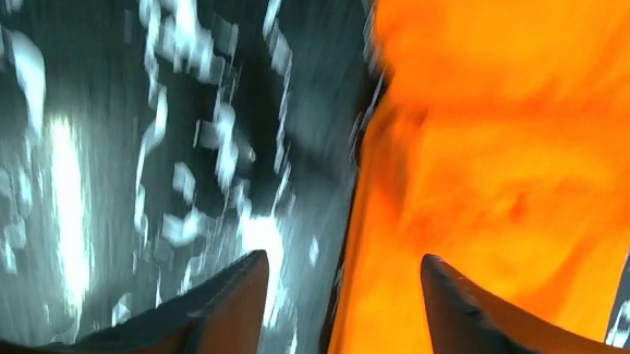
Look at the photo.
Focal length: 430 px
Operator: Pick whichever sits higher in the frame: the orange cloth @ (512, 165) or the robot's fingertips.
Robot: In the frame, the orange cloth @ (512, 165) appears higher than the robot's fingertips.
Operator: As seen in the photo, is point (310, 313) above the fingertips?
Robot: No.
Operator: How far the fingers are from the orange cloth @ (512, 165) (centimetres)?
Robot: It measures 10.0 centimetres.
